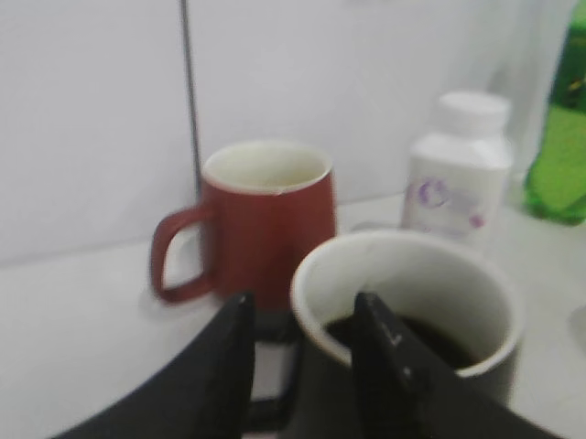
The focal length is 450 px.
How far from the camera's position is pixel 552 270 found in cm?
31.9

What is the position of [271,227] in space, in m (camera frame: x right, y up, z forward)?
(-0.012, -0.013, 0.247)

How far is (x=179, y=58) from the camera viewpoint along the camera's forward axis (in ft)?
1.015

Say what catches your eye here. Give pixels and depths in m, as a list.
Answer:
- black cup (412, 310): 0.206 m

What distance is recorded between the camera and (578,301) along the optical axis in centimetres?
29.0

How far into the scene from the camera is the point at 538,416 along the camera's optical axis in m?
0.215

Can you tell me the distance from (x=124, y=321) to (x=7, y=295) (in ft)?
0.285

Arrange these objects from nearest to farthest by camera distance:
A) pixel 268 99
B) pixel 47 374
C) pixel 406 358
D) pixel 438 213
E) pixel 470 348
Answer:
pixel 406 358 → pixel 470 348 → pixel 47 374 → pixel 438 213 → pixel 268 99

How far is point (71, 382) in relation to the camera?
0.233m

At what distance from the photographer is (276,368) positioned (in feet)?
0.790

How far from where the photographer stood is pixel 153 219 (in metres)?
0.354

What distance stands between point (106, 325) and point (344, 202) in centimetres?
22.7

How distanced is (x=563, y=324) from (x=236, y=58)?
273 mm

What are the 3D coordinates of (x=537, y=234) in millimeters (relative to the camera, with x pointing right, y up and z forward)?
(195, -25, 363)

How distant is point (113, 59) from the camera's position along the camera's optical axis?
0.295 meters

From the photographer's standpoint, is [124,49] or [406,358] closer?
[406,358]

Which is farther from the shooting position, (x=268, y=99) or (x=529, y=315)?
(x=268, y=99)

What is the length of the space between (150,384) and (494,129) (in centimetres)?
23.9
